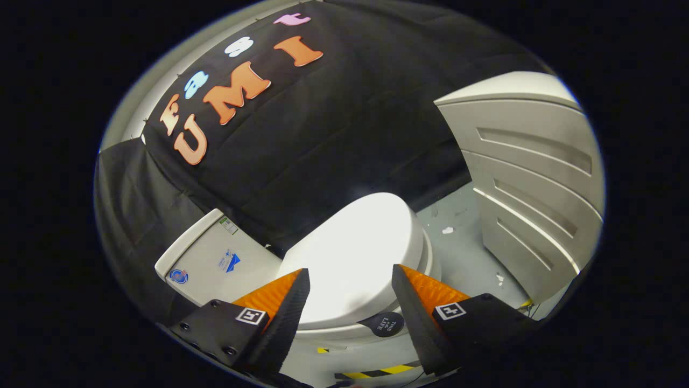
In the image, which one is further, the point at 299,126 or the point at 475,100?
the point at 299,126

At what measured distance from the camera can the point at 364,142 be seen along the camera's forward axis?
999 mm

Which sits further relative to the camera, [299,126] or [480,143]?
[299,126]

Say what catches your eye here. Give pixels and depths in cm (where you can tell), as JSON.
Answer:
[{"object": "pale grey cabinet", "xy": [530, 178]}, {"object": "small round dark sticker", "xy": [386, 324]}, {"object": "toilet tank", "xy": [215, 258], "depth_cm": 37.0}, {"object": "toilet bowl", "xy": [336, 331]}, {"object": "floor", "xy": [462, 253], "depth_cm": 62.7}, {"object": "white toilet lid", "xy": [358, 253]}]

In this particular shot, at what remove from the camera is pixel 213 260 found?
36.2 centimetres

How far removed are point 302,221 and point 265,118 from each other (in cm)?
88.1

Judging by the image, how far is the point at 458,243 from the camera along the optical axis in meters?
0.687

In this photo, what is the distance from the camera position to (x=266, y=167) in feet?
3.337

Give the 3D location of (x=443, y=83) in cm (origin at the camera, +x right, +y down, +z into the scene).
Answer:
(63.8, -88.4, 77.2)

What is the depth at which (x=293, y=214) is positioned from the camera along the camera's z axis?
1.233m

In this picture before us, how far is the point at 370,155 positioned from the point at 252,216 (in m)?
1.037

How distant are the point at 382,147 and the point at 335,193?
1.524ft

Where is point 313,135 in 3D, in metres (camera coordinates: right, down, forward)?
(-0.212, -0.423, 0.950)

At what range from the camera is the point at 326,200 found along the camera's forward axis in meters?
1.183

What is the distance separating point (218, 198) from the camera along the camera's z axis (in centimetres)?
109.3

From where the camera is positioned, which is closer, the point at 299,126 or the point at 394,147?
the point at 299,126

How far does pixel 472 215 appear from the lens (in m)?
0.764

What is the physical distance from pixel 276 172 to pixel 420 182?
3.257 ft
